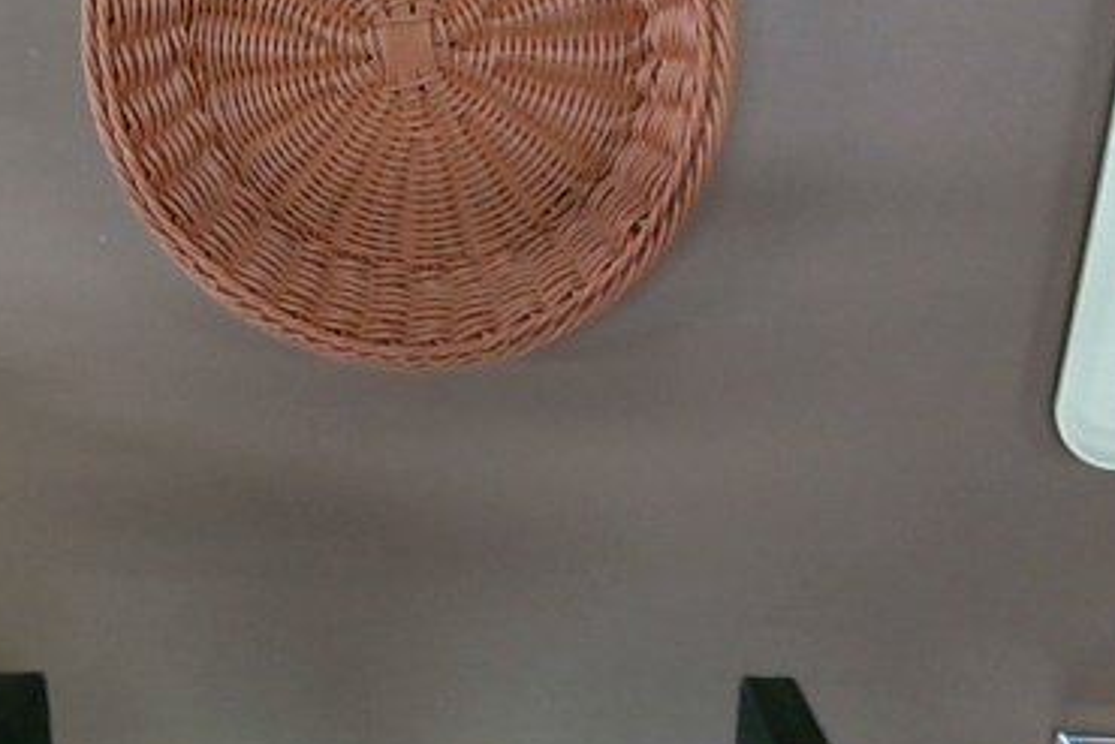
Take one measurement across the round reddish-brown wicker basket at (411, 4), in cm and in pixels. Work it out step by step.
Actual size ≈ 28.9 cm
Opposite edges: (85, 30), (733, 30)
Size in the image = 733 − 85 = 648 px
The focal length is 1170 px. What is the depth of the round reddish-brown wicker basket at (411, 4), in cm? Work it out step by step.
Depth = focal length × actual size / size in the image = 1170 × 28.9 / 648 = 52.2 cm
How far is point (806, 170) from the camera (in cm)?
56.6
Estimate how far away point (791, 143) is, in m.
0.56
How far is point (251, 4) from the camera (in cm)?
55.9
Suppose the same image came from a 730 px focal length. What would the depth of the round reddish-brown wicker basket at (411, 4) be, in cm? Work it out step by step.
Depth = focal length × actual size / size in the image = 730 × 28.9 / 648 = 32.6 cm
